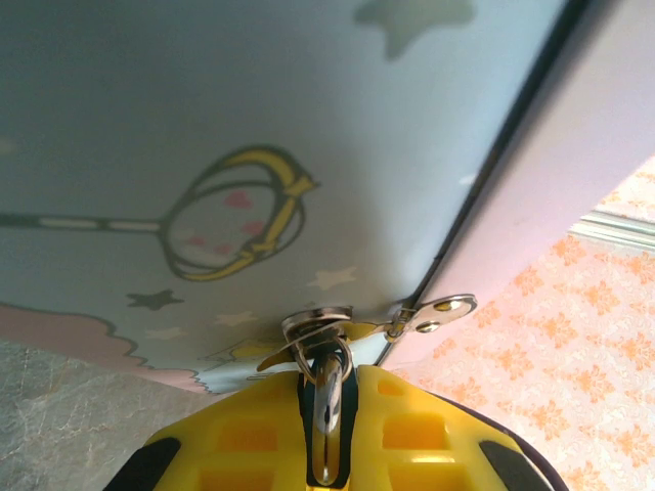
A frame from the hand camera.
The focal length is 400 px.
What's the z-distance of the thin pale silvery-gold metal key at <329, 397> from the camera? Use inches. 2.7 inches
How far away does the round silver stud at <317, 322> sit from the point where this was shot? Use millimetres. 77 millimetres
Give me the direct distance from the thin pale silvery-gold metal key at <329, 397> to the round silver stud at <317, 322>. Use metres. 0.014 metres
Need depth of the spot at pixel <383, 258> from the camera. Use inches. 2.5 inches
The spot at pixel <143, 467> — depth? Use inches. 2.2 inches
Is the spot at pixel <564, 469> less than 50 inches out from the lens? Yes
